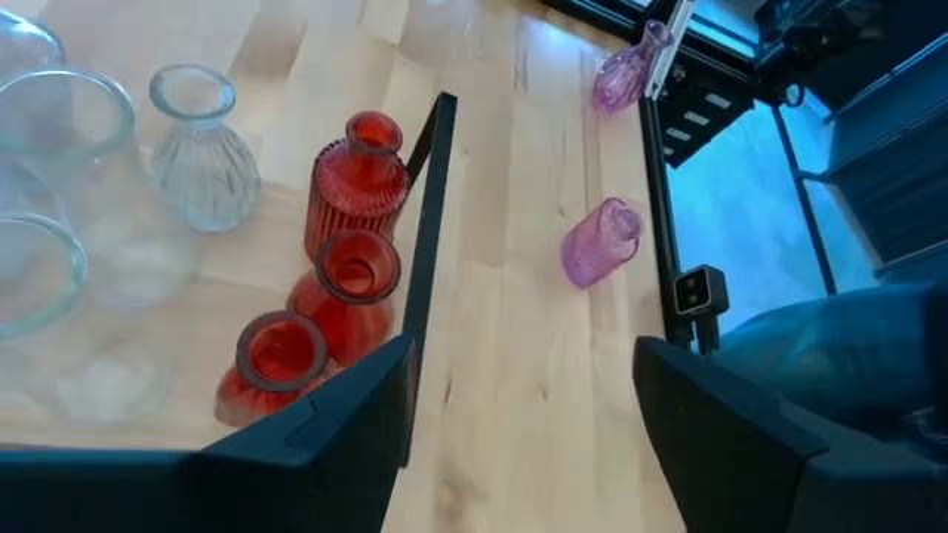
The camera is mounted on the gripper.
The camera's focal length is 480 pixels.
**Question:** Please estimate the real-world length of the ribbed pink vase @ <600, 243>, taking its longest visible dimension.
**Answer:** 3.4 inches

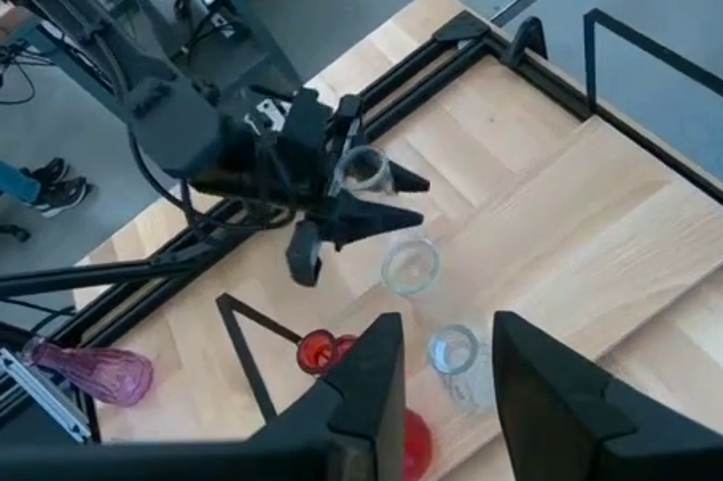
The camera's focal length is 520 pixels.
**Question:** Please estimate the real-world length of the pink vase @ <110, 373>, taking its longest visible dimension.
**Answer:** 5.3 inches

